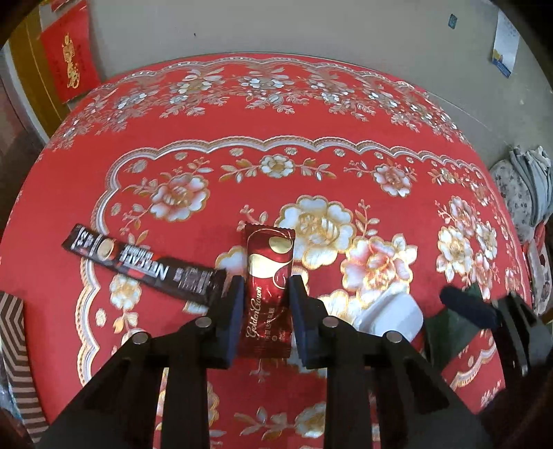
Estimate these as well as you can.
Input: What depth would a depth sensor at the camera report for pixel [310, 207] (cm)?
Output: 16.2 cm
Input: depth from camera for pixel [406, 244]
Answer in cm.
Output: 15.3 cm
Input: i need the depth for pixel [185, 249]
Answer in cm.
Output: 13.9 cm
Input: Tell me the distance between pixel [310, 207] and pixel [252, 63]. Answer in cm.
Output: 31.6 cm
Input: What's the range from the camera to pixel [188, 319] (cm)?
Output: 11.7 cm
